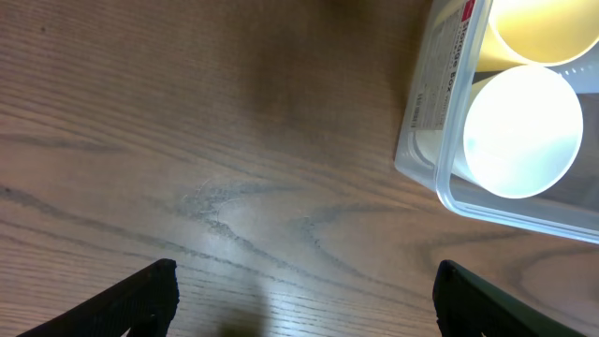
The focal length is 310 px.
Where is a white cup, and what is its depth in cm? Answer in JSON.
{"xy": [517, 151], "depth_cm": 18.6}
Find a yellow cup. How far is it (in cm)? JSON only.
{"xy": [541, 32], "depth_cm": 19.3}
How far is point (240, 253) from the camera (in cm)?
26.2
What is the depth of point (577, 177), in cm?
28.4
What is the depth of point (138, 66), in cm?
23.4
